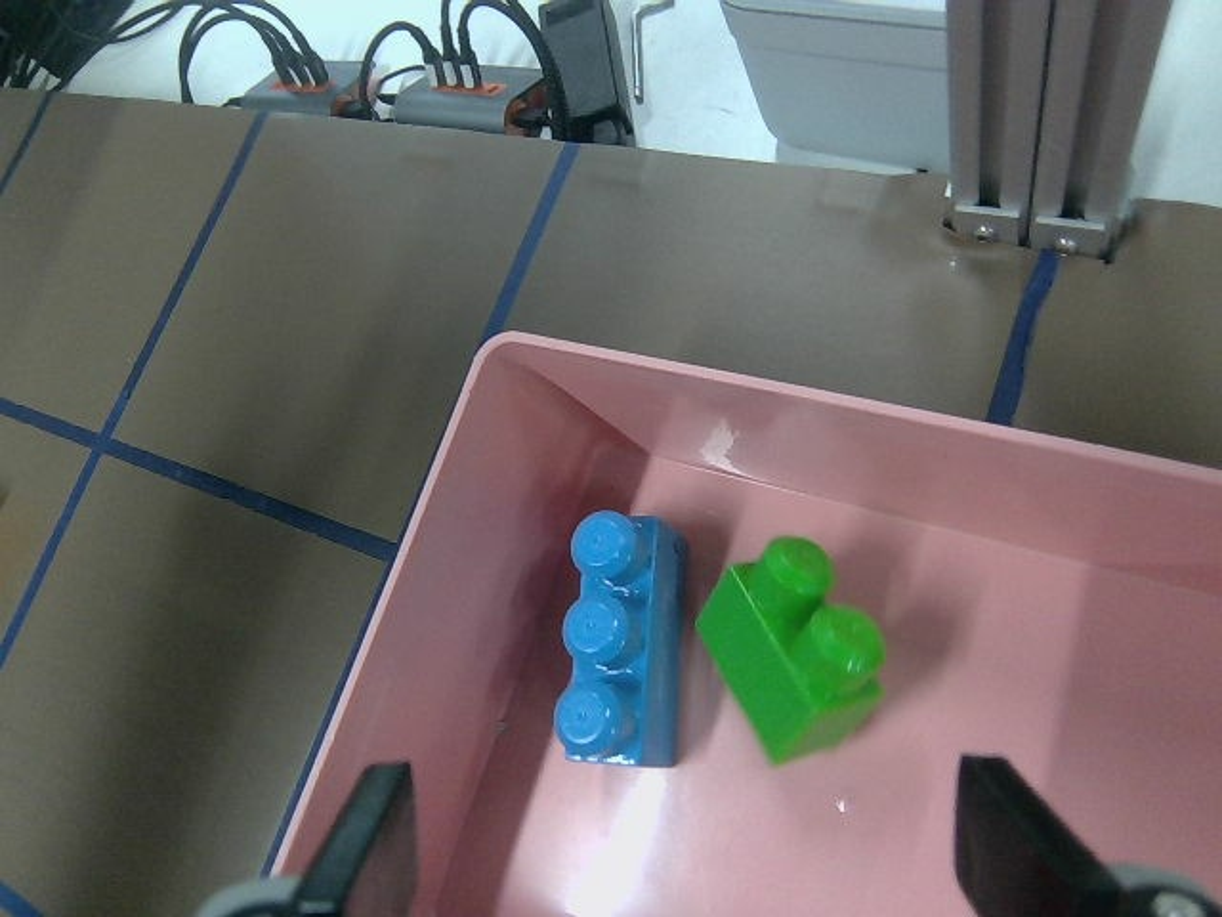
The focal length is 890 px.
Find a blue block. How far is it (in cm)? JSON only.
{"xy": [617, 711], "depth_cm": 31.8}
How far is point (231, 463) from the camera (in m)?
0.501
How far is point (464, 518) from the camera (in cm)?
34.1
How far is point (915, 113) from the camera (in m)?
0.430
